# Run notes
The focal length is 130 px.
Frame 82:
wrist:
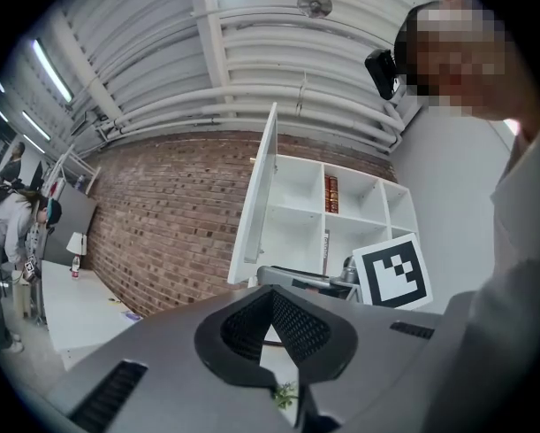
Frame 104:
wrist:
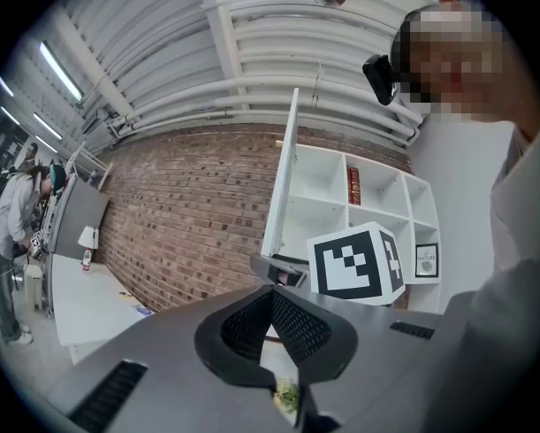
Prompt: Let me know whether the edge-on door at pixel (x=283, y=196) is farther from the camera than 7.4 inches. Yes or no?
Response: Yes

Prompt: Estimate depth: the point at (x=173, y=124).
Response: 51.9 inches

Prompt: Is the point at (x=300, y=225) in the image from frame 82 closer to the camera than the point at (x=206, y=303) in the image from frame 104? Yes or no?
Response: No

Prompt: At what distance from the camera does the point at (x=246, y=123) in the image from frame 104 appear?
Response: 48.9 inches

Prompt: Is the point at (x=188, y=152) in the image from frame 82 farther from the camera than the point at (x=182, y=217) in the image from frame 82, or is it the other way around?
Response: The point at (x=188, y=152) in the image from frame 82

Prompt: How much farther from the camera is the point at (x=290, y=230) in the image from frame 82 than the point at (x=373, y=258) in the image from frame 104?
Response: 28.5 inches

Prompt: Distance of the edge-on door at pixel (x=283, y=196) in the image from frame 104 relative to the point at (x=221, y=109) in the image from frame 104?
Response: 56.7 inches

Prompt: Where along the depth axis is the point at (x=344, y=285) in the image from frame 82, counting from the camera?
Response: 3.9 inches

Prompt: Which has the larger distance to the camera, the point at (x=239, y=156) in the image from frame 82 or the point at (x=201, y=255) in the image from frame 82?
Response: The point at (x=239, y=156) in the image from frame 82

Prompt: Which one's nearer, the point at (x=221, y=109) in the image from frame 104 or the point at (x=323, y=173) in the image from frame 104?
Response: The point at (x=323, y=173) in the image from frame 104

